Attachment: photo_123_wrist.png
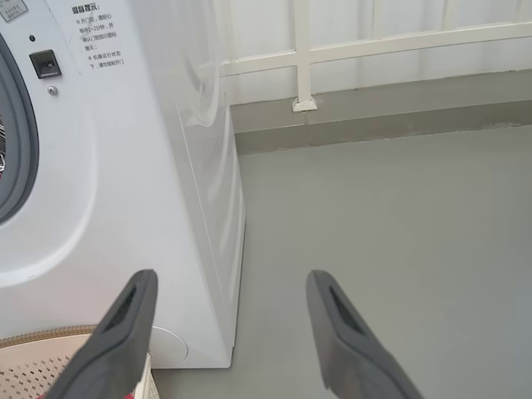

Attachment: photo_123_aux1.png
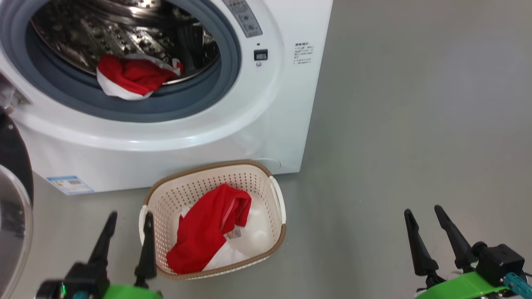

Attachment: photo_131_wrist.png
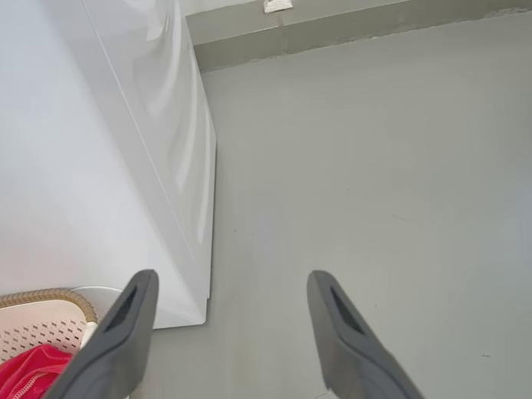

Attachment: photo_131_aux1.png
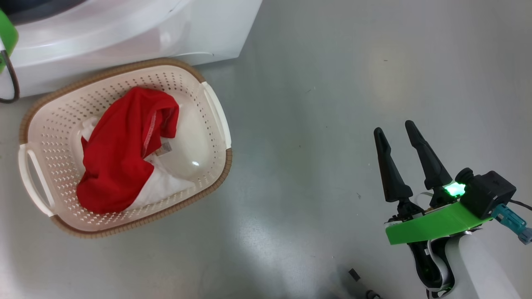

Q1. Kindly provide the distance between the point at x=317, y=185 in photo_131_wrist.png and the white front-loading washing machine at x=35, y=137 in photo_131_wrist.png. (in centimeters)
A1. 48.4

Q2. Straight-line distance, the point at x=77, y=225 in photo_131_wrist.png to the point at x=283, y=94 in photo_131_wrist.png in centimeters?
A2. 67.6

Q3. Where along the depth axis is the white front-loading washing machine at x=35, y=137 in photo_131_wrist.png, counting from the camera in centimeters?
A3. 26.5

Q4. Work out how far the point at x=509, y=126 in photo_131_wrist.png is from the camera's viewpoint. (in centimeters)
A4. 71.6

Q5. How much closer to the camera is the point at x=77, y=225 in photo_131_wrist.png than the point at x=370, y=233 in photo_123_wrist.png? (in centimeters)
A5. 50.2

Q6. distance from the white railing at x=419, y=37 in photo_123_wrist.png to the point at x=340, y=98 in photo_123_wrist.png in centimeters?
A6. 27.0

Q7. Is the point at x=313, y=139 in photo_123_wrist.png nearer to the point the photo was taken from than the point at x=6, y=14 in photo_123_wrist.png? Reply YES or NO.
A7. NO

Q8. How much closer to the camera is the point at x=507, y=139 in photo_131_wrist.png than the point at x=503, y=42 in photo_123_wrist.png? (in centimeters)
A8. 63.3

